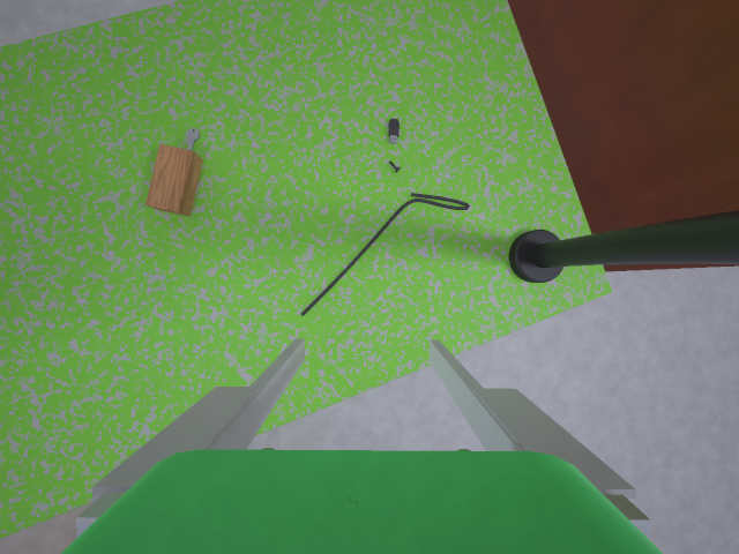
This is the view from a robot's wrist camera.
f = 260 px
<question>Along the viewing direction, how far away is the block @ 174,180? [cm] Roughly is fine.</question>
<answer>38 cm.</answer>
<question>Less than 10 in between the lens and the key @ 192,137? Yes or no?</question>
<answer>No.</answer>
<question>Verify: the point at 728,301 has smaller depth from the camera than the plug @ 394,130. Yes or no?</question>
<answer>No.</answer>
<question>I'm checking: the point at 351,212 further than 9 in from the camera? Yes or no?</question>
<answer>Yes.</answer>
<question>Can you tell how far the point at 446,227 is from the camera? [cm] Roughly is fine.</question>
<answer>44 cm.</answer>
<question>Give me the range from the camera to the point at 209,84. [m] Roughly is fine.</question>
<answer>0.42 m.</answer>
